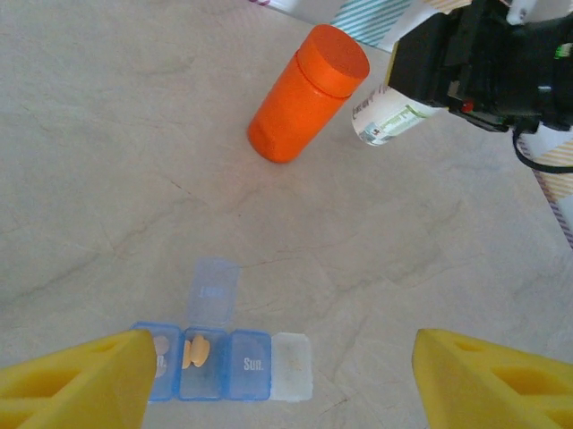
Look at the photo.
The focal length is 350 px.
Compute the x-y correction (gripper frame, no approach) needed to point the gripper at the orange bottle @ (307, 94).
right 1.8 centimeters; up 4.0 centimeters
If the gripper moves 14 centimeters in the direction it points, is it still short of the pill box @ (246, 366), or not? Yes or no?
no
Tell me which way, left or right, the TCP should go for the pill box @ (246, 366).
left
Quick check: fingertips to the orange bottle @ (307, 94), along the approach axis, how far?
19.5 centimeters
